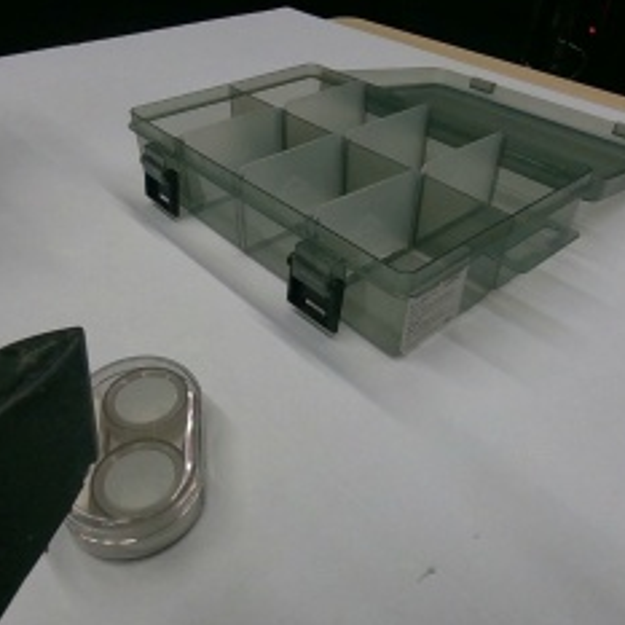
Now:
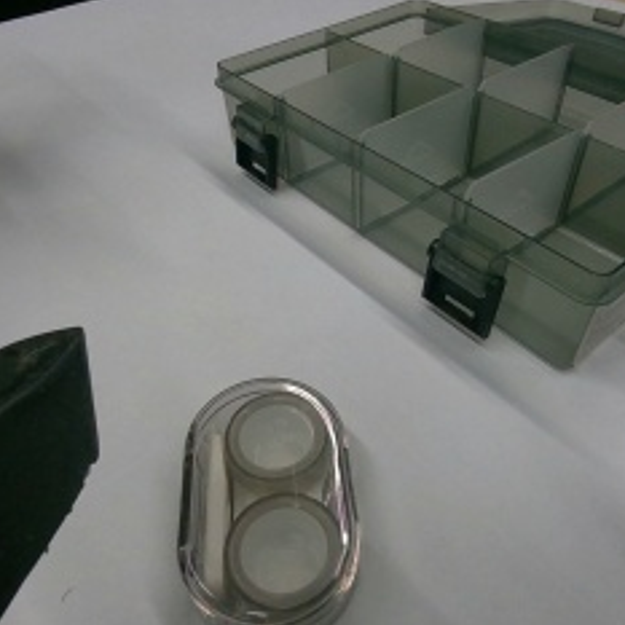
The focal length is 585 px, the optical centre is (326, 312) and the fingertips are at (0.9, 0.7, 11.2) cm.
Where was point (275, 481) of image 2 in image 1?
[140, 431]
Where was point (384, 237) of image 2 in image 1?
[265, 256]
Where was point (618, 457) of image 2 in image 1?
[427, 421]
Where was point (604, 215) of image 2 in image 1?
[446, 240]
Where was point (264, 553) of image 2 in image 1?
[124, 482]
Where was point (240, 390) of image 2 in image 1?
[120, 365]
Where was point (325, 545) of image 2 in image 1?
[173, 475]
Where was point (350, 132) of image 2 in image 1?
[233, 167]
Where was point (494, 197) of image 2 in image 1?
[341, 218]
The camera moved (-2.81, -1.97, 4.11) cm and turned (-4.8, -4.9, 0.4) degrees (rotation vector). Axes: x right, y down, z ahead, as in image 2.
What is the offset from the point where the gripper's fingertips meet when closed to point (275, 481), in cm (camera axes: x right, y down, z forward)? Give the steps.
Match in image 1: (140, 431)
Lens distortion: small
Corrected for the turn = (140, 431) rotated by (4.8, 4.9, -0.4) degrees = (196, 380)
Parallax in y = 380 - 481 = -101 px
Pixels from centre = 380 - 312 = 68 px
Depth = (focal length * move down - pixels from centre * move ahead) / parallax = (585 * (-1.97) - 68 * 4.11) / (-101) = (-1152.45 - 279.48) / (-101) = -1431.93 / (-101) = 14.2 cm
Right of the camera = (x - centre x) * depth / focal length = (275 - 326) * 14.2 / 585 = -1.2 cm
Down from the camera = (y - centre y) * depth / focal length = (481 - 312) * 14.2 / 585 = 4.1 cm
Offset = (right, down, depth) - fingertips = (-1.2, 4.1, 14.2) - (0.9, 0.7, 11.2) = (-2.1, 3.4, 3.0) cm
Between the fingers? no
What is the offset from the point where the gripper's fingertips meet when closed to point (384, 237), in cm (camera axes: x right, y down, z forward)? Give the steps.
Match in image 1: (265, 256)
Lens distortion: small
Corrected for the turn = (265, 256) rotated by (4.8, 4.9, -0.4) degrees = (314, 207)
Parallax in x = 314 - 384 = -70 px
Pixels from centre = 314 - 326 = -12 px
Depth = (focal length * move right - pixels from centre * move ahead) / parallax = (585 * (-2.81) - (-12) * 4.11) / (-70) = (-1643.85 - (-49.32)) / (-70) = -1594.53 / (-70) = 22.8 cm
Right of the camera = (x - centre x) * depth / focal length = (384 - 326) * 22.8 / 585 = 2.3 cm
Down from the camera = (y - centre y) * depth / focal length = (237 - 312) * 22.8 / 585 = -2.9 cm
Offset = (right, down, depth) - fingertips = (2.3, -2.9, 22.8) - (0.9, 0.7, 11.2) = (1.4, -3.6, 11.6) cm
Between the fingers? no
